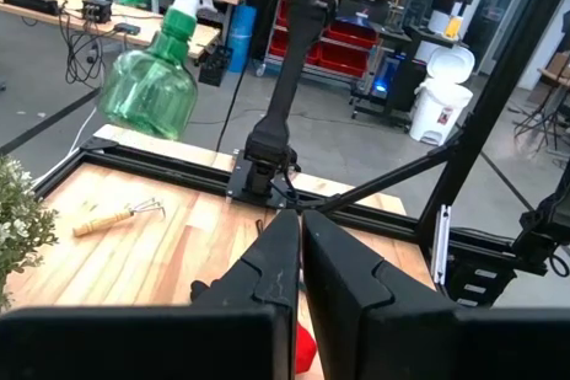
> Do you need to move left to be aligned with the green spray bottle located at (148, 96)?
Yes
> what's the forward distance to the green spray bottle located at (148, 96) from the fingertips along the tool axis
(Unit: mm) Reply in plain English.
Along where the gripper points, the separation between its tips and the green spray bottle located at (148, 96) is 251 mm.
